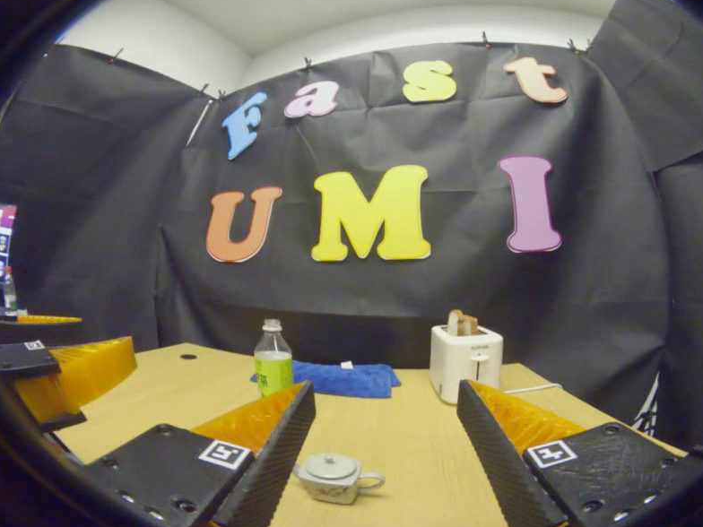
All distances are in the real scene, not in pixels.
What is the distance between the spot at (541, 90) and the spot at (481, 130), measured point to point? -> 34.4 cm.
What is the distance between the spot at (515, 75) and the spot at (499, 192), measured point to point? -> 62.3 cm.
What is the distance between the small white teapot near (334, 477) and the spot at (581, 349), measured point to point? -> 77.8 cm.
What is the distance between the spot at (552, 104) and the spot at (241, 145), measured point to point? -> 130.3 cm.
